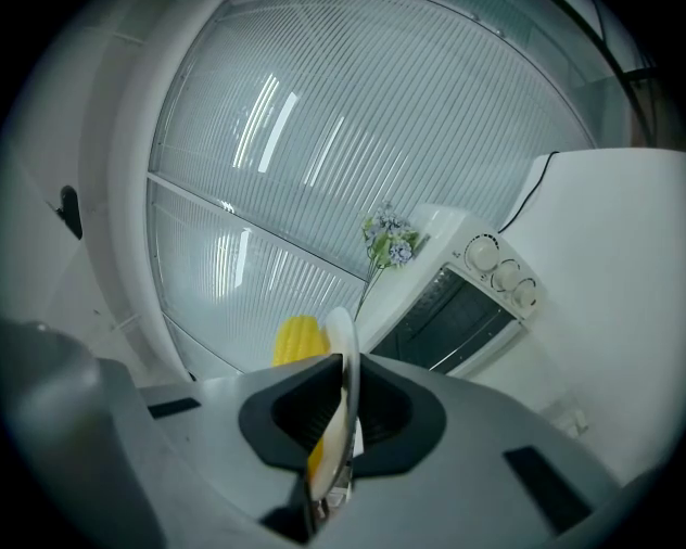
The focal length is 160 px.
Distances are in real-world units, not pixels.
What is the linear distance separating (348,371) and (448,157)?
56.9cm

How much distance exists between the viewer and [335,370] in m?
0.093

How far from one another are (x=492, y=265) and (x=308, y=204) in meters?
0.494

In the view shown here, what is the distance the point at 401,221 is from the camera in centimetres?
32.1

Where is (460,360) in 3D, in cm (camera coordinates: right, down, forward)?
(27.6, 20.3, 30.8)

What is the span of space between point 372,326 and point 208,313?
1.018 meters

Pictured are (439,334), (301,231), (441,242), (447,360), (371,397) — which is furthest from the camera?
(301,231)

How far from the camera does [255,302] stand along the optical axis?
0.701 meters

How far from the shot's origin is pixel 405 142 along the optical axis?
1.222ft

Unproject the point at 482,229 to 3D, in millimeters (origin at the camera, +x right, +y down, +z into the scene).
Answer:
(185, -60, 174)

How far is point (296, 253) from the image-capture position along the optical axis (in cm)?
55.9

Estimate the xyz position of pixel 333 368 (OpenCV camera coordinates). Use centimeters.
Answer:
(-0.6, 5.7, 9.1)

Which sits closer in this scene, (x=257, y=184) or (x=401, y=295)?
(x=401, y=295)

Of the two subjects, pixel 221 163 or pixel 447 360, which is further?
pixel 221 163

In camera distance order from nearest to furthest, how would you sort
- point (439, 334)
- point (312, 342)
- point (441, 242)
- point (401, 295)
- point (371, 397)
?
point (371, 397), point (312, 342), point (441, 242), point (401, 295), point (439, 334)

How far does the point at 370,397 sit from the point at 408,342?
0.521 meters

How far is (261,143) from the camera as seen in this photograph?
42.6 centimetres

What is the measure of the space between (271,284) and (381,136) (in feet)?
2.135

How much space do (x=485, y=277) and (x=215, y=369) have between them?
1.942 m

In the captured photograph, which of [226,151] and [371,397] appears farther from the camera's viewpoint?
[226,151]

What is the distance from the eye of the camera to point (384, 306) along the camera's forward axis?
0.302 m

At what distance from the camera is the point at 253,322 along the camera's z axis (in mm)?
765

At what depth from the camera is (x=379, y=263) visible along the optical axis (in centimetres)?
33.6
